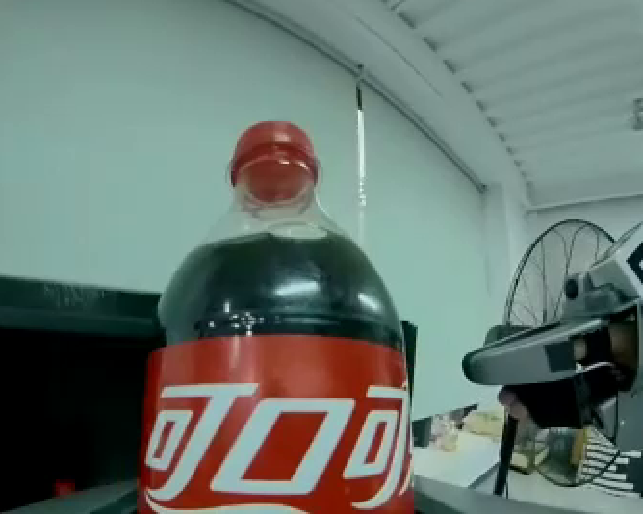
Operator: Looking at this photo, what's the depth of the cola bottle located at <276, 461>?
Options: 55 millimetres | 14 millimetres | 108 millimetres | 27 millimetres
Robot: 55 millimetres
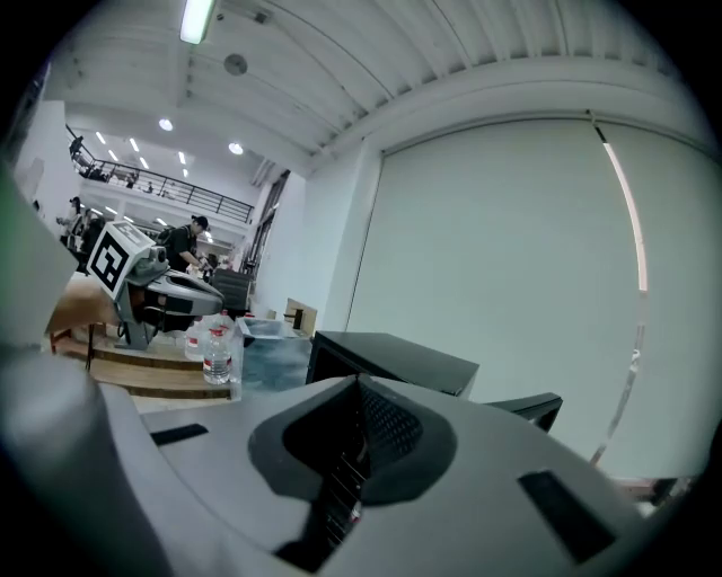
Operator: Looking at this photo, what's the depth of the fridge located at <395, 362>?
Options: 343 millimetres | 703 millimetres
Robot: 343 millimetres
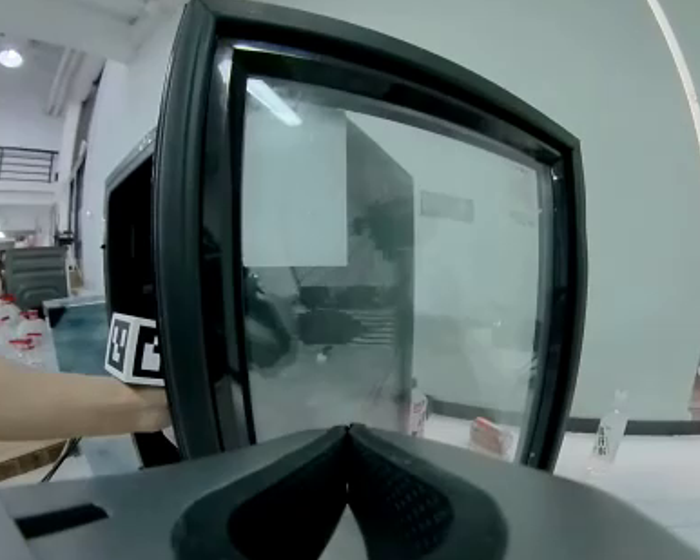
Operator: Looking at this photo, what's the depth of the spot at pixel <194, 51>?
Options: 190 millimetres | 105 millimetres
Robot: 105 millimetres
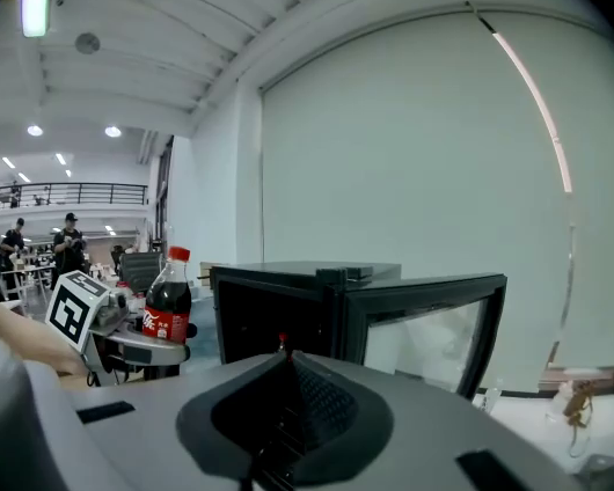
Operator: Looking at this photo, what's the depth of the spot at pixel <136, 262>?
Options: 1473 millimetres | 697 millimetres
Robot: 1473 millimetres
